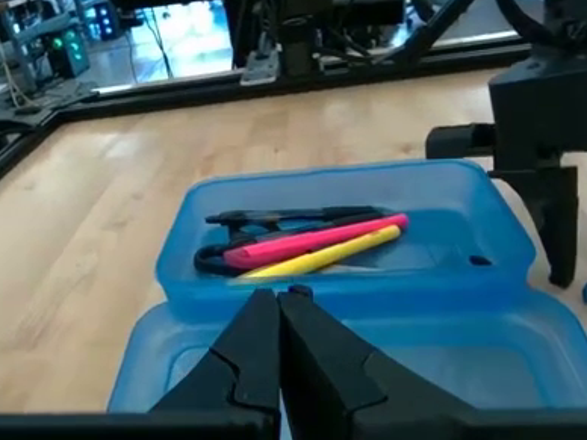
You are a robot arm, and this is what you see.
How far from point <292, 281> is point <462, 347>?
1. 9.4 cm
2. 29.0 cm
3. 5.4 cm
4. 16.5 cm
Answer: 1
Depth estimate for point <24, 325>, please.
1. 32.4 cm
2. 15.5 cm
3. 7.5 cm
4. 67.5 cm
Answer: 1
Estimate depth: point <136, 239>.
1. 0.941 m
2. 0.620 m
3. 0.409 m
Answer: 3
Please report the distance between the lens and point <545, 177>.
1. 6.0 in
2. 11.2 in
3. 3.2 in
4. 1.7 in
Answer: 2
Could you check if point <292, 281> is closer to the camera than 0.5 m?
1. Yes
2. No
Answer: 1
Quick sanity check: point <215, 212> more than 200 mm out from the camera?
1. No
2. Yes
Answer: 2
